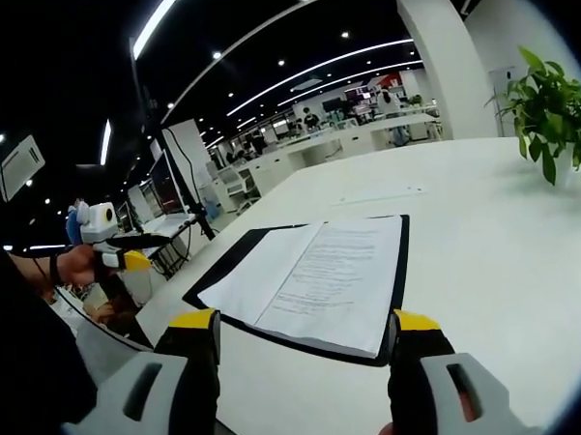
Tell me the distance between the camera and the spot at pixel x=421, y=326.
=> 6.6 cm
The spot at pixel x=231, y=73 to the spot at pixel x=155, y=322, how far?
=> 472.0 cm
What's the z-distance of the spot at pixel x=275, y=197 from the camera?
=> 91.1 cm
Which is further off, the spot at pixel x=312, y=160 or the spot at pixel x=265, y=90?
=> the spot at pixel x=265, y=90
